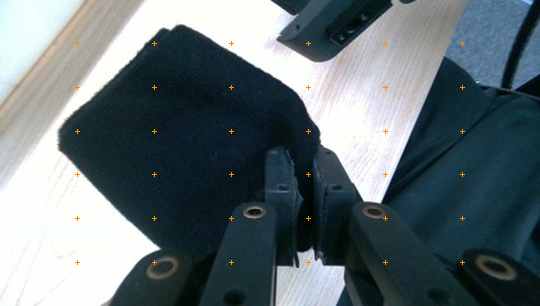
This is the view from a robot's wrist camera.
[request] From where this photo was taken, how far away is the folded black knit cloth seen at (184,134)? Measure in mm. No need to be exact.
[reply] 91
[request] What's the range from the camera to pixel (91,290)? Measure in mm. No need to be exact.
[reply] 127
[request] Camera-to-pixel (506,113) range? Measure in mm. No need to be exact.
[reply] 224
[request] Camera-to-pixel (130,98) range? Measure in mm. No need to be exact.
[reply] 85
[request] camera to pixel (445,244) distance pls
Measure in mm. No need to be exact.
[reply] 184
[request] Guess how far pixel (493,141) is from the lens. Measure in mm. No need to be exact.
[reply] 210
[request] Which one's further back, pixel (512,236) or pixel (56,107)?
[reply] pixel (512,236)
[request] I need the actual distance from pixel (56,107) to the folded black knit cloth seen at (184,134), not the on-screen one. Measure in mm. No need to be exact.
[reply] 96
